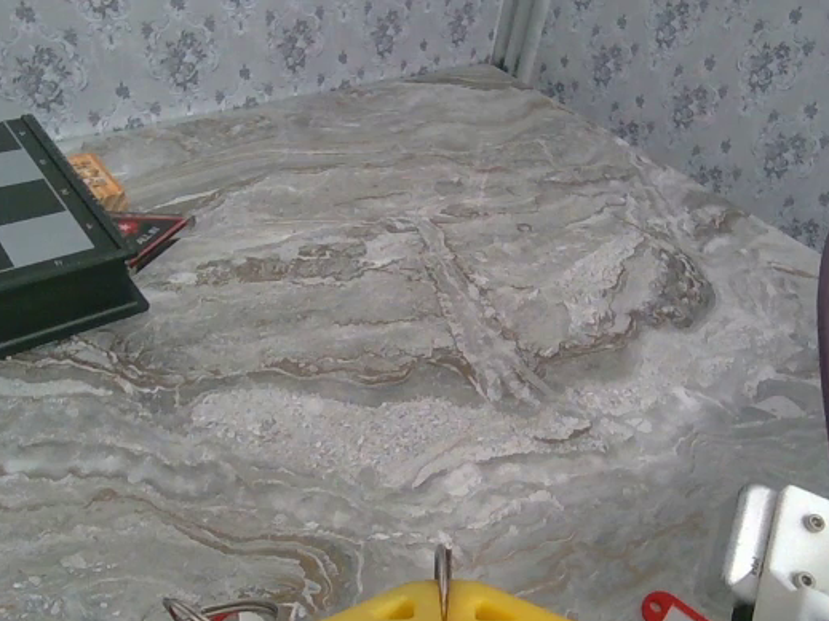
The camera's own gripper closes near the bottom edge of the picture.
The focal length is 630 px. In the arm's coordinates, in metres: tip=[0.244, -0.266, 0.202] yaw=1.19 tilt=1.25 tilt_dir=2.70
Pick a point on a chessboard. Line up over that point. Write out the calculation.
Chessboard: at (21, 256)
Going straight down, the gripper lands: below the image
Error right in the image ≈ -0.206 m
Error up in the image ≈ 0.246 m
Image right, in the arm's axes = (cos(yaw), sin(yaw)) = (cos(1.19), sin(1.19)) = (0.372, 0.928)
Image up, in the arm's axes = (-sin(yaw), cos(yaw)) = (-0.928, 0.372)
Move = error right · image right + error up · image up = -0.206 · (0.372, 0.928) + 0.246 · (-0.928, 0.372) = (-0.305, -0.100) m
New position = tip + move = (0.244, -0.266) + (-0.305, -0.100) = (-0.061, -0.366) m
Length of the move = √((-0.305)² + (-0.100)²) = 0.321 m
Lined up to begin with (within 0.02 m)? 0.321 ≥ 0.02, so no
